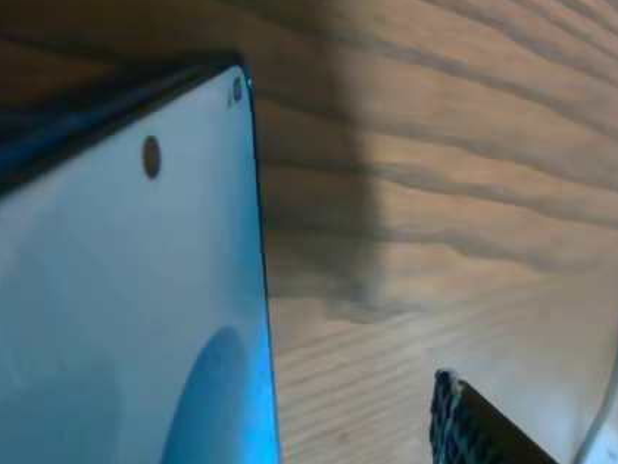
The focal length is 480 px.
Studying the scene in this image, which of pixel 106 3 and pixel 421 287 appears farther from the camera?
pixel 421 287

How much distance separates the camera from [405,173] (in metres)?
0.108

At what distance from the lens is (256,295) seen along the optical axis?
0.093 metres

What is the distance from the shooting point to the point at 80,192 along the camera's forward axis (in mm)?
64

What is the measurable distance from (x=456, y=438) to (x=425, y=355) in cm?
6.9

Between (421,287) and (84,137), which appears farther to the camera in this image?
(421,287)

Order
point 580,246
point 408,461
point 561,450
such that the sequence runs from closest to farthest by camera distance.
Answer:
point 408,461 < point 580,246 < point 561,450

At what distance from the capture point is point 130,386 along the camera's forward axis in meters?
0.075

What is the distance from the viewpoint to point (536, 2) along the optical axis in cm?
11.6

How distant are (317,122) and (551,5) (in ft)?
0.255

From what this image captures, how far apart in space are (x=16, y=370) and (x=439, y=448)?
2.72 inches

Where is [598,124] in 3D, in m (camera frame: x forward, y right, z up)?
(0.158, 0.099, 0.037)

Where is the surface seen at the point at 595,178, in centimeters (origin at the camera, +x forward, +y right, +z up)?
(17.2, 10.6, 2.0)

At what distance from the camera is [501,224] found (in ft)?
0.467

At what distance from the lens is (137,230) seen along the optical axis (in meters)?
0.071

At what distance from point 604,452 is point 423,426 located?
0.926 ft

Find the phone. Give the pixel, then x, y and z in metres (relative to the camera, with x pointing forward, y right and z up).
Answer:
(64, 324), at (0.066, -0.033, -0.013)

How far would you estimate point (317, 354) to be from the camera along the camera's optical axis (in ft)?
0.368
